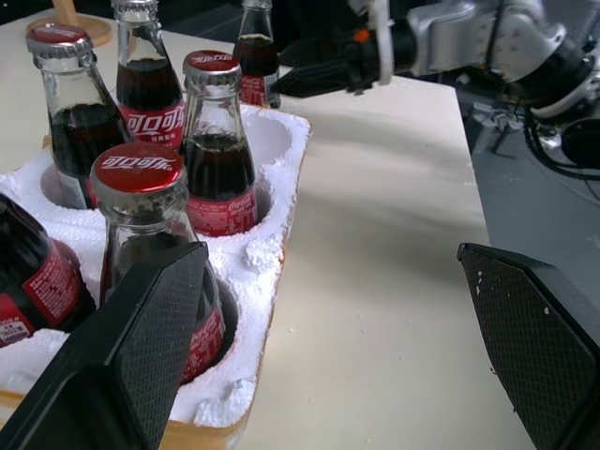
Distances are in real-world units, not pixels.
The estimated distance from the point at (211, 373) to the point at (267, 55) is 0.30 metres.
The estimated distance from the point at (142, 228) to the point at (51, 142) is 0.13 metres.
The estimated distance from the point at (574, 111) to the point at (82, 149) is 0.40 metres.
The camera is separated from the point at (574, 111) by 0.33 metres.
